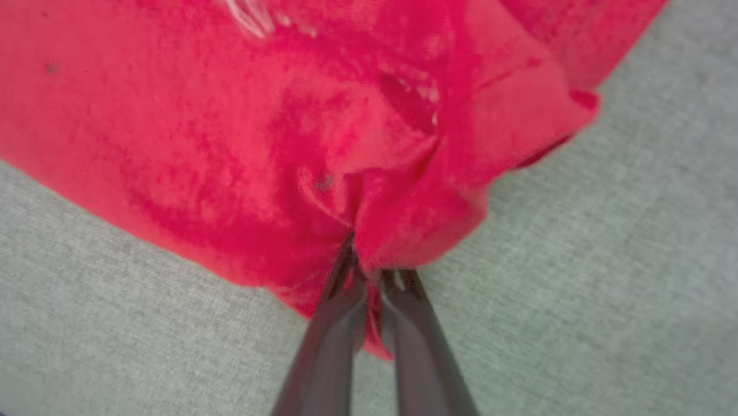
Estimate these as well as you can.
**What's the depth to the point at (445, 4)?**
3 in

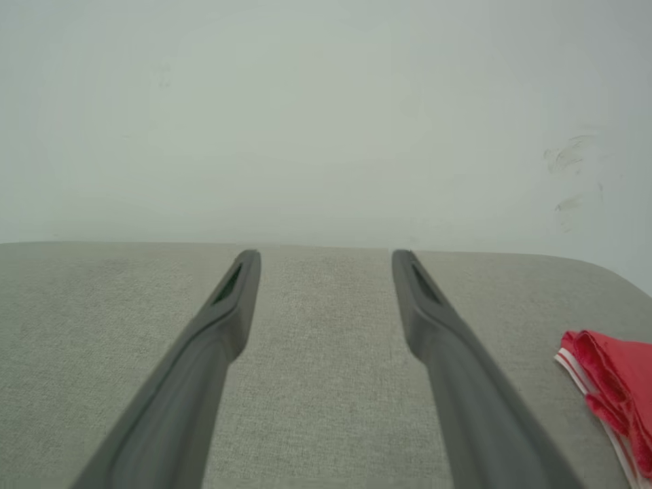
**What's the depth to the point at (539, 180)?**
23 in

